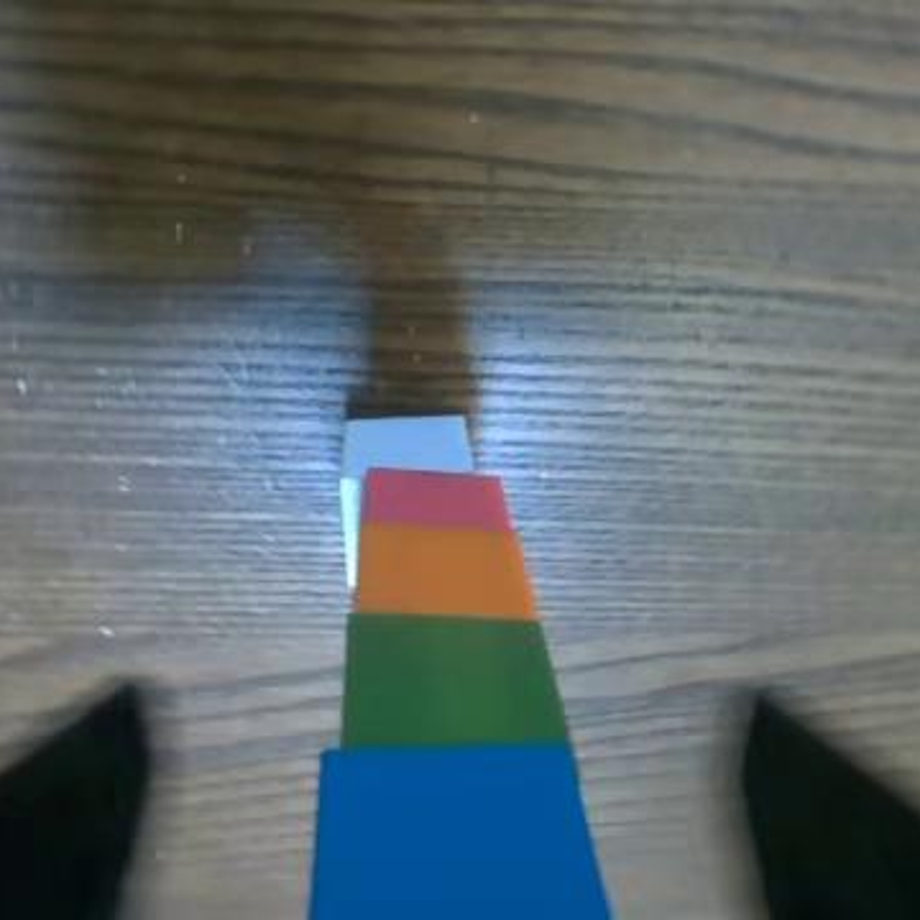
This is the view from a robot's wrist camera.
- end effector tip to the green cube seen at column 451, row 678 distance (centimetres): 1.0
